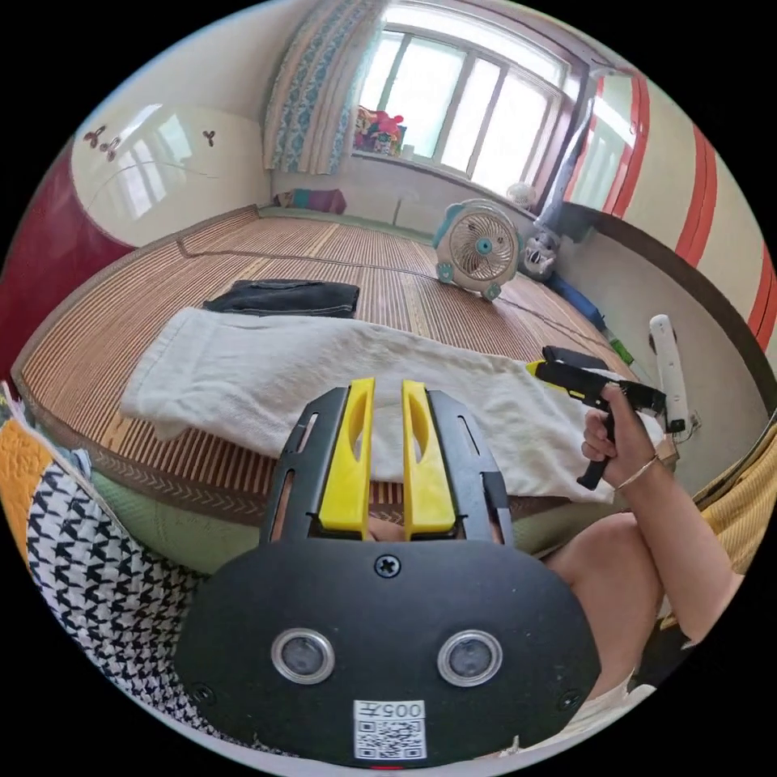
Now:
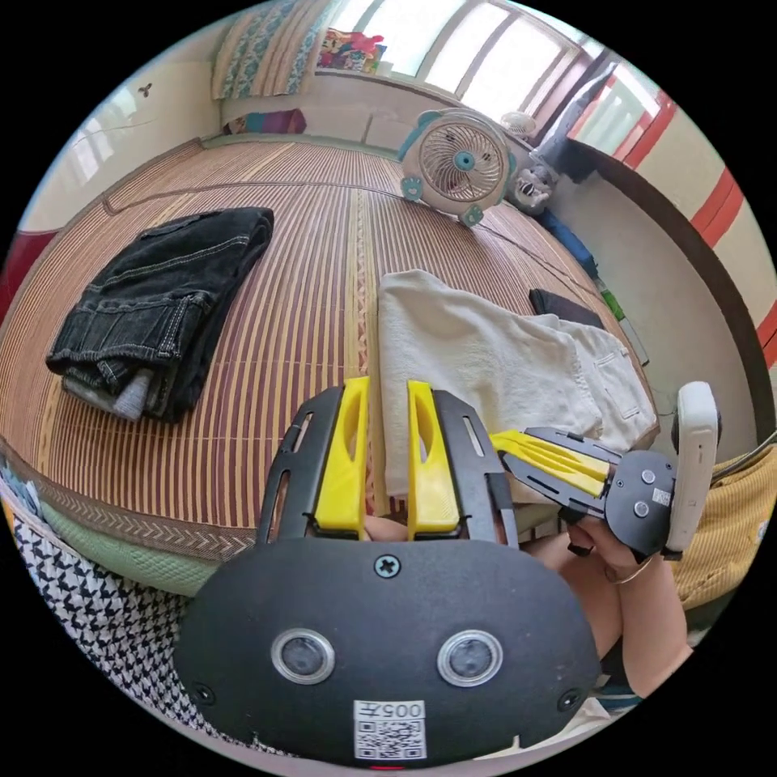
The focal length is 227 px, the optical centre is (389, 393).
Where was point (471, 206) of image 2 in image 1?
[491, 283]
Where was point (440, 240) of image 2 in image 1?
[471, 314]
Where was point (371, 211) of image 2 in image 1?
[418, 292]
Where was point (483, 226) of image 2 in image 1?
[502, 299]
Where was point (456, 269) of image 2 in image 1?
[485, 337]
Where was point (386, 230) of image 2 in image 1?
[432, 308]
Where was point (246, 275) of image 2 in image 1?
hidden
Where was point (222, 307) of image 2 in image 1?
hidden
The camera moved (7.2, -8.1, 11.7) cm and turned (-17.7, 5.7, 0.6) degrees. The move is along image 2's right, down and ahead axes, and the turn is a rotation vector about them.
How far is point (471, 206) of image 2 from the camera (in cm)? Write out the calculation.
In image 1: (491, 283)
Lens distortion: too large to triangulate
Estimated depth ≈ 54.7 cm
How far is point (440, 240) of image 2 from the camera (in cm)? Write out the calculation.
In image 1: (471, 314)
Lens distortion: too large to triangulate
Estimated depth ≈ 49.0 cm
